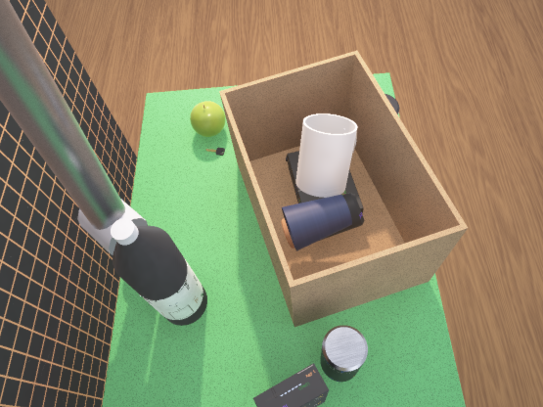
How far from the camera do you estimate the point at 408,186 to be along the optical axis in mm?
733

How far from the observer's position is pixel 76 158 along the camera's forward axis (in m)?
0.517

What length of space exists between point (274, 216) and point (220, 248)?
12.5cm

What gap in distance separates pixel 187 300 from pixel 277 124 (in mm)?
393

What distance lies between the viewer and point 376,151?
2.715 feet

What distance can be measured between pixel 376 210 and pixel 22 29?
0.665m

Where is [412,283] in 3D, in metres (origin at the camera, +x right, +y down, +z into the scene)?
(0.249, 0.141, 0.764)

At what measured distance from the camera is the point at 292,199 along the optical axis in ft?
2.937

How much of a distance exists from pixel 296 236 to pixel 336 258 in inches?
7.00

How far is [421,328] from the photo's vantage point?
0.752 meters

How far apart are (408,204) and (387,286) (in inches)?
5.73

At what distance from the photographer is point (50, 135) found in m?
0.474

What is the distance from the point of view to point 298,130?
91.5cm

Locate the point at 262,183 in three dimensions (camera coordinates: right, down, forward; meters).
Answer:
(-0.018, -0.042, 0.920)

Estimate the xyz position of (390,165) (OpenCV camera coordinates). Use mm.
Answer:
(214, -67, 780)

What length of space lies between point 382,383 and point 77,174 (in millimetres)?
568

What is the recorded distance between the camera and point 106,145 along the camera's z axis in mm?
1110

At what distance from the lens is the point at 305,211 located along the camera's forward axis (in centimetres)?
68.3
